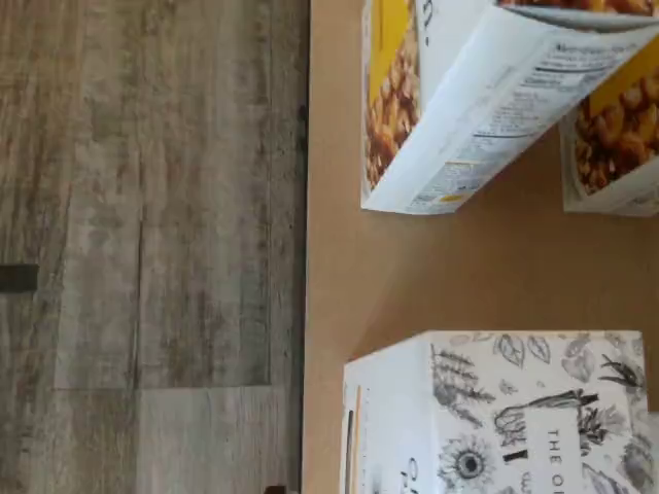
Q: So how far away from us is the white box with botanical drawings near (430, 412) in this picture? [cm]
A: Estimated at 17.0 cm.
